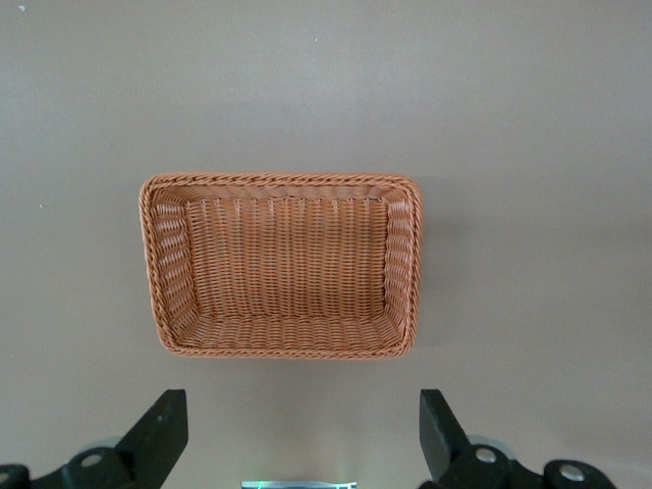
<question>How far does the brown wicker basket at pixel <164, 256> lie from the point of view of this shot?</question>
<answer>50.6 cm</answer>
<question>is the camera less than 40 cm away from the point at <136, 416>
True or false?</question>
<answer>false</answer>
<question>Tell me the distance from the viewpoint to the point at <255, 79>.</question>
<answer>49.5 cm</answer>
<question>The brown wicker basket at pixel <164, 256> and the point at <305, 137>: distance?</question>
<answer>23.7 cm</answer>
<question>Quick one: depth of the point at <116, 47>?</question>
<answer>48.7 cm</answer>
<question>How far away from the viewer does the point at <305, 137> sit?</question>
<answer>51.1 cm</answer>
